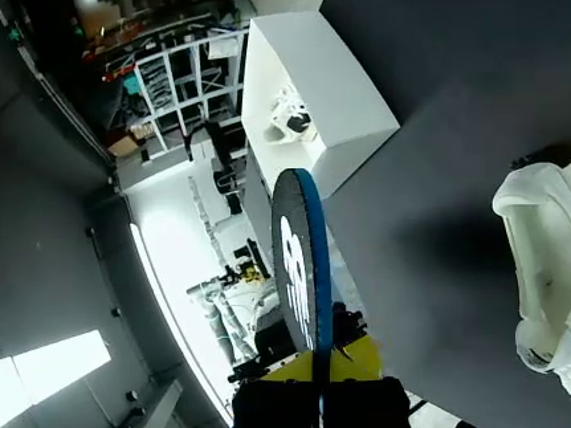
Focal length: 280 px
Please report the distance between the lens and point (416, 131).
=> approximately 0.37 meters
If I'm looking through this camera, how far away is point (162, 199)?
=> approximately 4.70 meters
Estimate the distance from the camera to point (164, 249).
=> approximately 4.55 meters
